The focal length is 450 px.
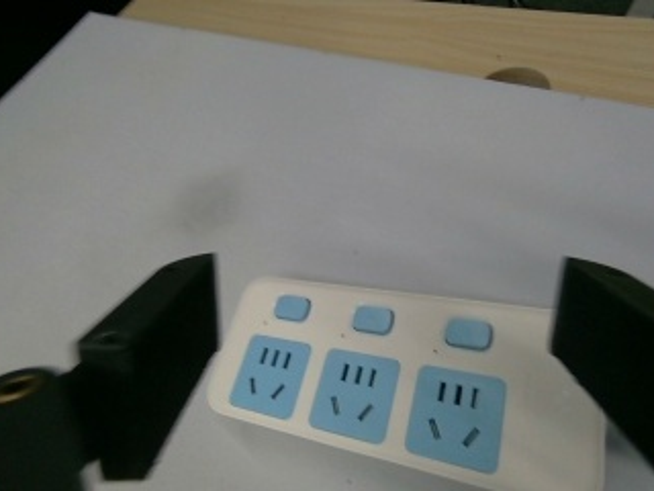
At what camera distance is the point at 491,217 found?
232mm

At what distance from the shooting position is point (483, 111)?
0.270m

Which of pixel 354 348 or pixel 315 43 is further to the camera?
pixel 315 43

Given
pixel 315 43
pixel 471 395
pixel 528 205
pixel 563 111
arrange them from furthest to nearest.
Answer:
pixel 315 43 > pixel 563 111 > pixel 528 205 > pixel 471 395

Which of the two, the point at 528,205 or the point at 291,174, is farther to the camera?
the point at 291,174

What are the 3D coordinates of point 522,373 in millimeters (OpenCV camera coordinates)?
(74, 48, 166)

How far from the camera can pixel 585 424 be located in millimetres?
151

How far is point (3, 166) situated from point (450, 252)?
459mm

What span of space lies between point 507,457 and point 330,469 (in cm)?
8.2

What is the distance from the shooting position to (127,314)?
7.4 cm

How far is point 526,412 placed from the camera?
0.159 m

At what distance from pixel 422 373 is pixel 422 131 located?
0.526ft

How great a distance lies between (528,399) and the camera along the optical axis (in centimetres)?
16.1

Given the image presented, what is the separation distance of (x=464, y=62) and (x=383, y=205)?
0.471ft

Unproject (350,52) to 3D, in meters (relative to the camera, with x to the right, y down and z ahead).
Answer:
(0.020, -0.164, 0.377)

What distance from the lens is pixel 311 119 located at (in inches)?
12.69

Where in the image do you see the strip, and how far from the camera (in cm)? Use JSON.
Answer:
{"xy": [399, 385], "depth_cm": 18.0}

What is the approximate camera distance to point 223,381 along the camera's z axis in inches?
8.32
